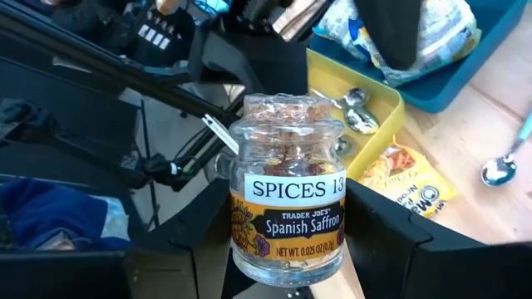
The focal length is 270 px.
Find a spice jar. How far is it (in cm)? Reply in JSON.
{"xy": [287, 178], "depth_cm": 7.6}
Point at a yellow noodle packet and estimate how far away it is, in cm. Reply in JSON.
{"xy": [401, 175], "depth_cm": 36.2}
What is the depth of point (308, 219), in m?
0.078
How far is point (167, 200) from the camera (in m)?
2.400
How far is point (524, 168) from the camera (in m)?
0.314
